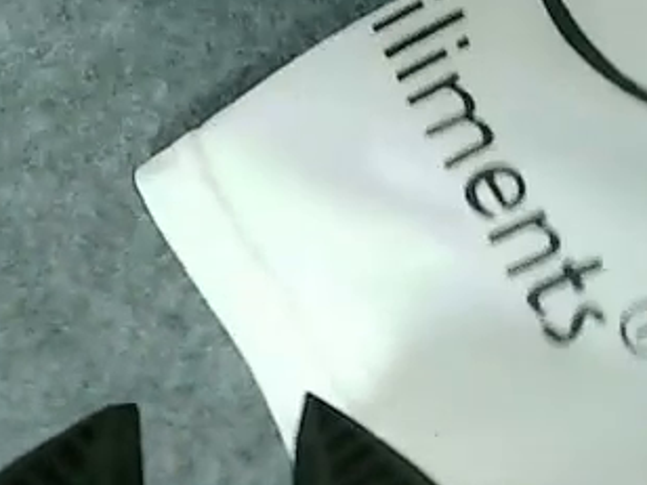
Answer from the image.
What depth would a depth sensor at the camera report for the spot at pixel (x=570, y=441)?
Roughly 9.0 in.
Between the spot at pixel (x=272, y=263) and the spot at pixel (x=87, y=34), what's the distance?
Roughly 3.0 in.
please estimate depth for the spot at pixel (x=169, y=215)
Roughly 9.4 in.
